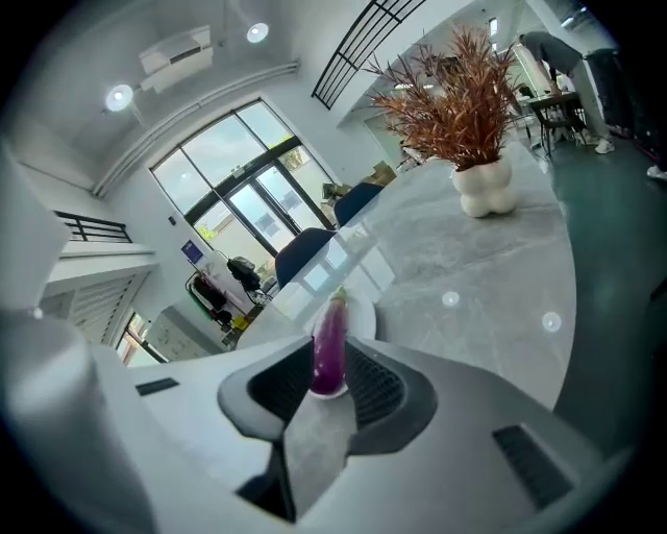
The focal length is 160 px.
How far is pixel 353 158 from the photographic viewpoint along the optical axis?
13.679 ft

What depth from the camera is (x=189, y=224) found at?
2.809 meters

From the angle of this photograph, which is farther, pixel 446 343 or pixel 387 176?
pixel 387 176

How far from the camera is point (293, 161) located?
12.621 ft

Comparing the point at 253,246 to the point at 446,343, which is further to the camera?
the point at 253,246

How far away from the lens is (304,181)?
4028mm

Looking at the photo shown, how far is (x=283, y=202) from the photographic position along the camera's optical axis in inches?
150.57

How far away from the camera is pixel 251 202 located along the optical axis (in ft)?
11.475

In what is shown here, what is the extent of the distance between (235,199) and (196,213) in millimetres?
990

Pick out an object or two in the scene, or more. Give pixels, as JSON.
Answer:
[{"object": "eggplant", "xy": [329, 343]}, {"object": "plate", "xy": [363, 312]}]

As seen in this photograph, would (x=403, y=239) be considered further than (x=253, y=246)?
No

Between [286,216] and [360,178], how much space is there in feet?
7.950

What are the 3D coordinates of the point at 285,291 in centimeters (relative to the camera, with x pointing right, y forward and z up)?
(-18.5, 59.9, -10.9)

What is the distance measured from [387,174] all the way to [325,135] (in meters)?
2.114

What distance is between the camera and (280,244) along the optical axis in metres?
3.862

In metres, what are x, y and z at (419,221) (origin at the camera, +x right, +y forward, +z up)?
(0.200, 0.328, 0.096)

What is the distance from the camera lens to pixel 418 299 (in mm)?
190

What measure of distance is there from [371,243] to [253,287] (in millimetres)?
3065
